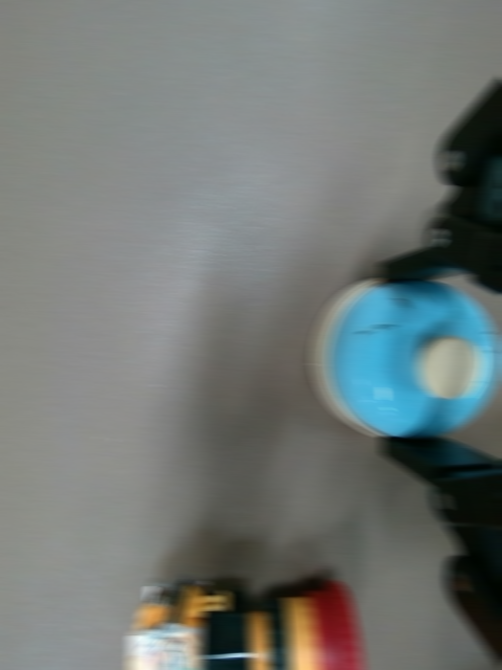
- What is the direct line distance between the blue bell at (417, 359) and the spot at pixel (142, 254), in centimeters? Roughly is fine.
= 11
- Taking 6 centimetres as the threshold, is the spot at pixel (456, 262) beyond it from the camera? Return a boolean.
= True
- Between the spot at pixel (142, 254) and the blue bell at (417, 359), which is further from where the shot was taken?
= spot at pixel (142, 254)
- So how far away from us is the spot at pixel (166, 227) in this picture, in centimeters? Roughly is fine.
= 16
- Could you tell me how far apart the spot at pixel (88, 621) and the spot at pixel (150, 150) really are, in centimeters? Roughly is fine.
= 19
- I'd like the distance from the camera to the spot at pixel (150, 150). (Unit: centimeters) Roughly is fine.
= 16
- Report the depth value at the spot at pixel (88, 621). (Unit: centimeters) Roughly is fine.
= 16
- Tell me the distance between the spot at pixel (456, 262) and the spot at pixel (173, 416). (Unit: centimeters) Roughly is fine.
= 11
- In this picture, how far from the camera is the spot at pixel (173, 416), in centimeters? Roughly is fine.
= 16
